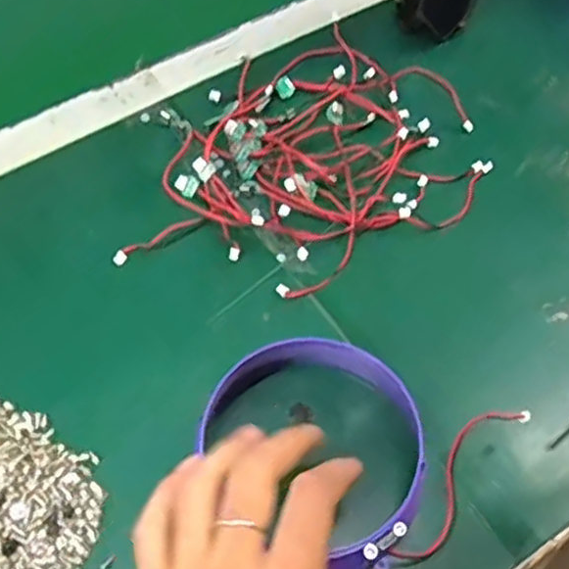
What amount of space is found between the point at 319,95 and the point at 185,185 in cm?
12.2

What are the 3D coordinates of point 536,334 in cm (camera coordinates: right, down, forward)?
(16.2, 3.2, 44.3)

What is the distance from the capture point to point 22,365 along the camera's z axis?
0.443 metres

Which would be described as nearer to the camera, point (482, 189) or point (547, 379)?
point (547, 379)

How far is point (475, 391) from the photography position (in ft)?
1.396

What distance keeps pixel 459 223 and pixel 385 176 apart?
2.42 inches

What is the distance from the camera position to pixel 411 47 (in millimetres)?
558

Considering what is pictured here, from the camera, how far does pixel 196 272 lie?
1.495 ft

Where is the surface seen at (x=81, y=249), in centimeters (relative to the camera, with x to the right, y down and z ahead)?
(-13.0, -2.2, 46.5)

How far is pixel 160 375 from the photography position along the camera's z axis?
43.7cm

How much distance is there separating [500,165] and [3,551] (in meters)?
0.394

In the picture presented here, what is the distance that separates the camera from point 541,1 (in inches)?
24.15

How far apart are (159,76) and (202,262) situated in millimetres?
166

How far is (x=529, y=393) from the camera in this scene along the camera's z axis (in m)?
0.426

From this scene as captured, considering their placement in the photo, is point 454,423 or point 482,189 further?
point 482,189

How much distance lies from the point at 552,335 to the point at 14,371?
339mm

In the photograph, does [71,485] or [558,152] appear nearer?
[71,485]

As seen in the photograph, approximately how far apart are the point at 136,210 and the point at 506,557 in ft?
1.051

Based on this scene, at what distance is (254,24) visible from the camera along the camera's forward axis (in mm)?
560

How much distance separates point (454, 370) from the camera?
432mm

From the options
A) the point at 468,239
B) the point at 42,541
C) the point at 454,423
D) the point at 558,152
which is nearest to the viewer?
the point at 42,541

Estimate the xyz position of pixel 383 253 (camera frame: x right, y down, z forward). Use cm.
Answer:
(6.5, -2.0, 46.0)

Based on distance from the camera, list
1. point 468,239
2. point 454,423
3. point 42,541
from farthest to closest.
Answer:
point 468,239 → point 454,423 → point 42,541
